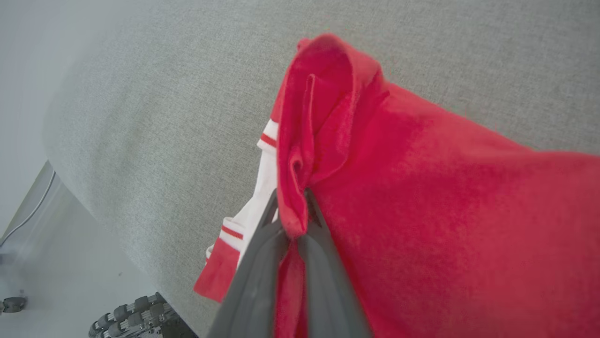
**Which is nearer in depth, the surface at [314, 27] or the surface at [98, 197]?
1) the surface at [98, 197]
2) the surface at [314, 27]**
2

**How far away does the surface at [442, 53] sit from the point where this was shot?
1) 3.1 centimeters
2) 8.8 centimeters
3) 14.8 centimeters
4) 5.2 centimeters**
3

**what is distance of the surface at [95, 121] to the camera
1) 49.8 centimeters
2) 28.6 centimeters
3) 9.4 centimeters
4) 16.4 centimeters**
2

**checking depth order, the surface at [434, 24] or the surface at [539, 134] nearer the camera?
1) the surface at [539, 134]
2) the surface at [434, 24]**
1

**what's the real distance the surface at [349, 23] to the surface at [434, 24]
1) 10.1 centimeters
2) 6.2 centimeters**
2

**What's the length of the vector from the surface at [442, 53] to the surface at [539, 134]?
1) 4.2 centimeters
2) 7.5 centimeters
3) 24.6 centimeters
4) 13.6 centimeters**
2

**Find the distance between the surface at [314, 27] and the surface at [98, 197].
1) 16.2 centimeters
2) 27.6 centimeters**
2

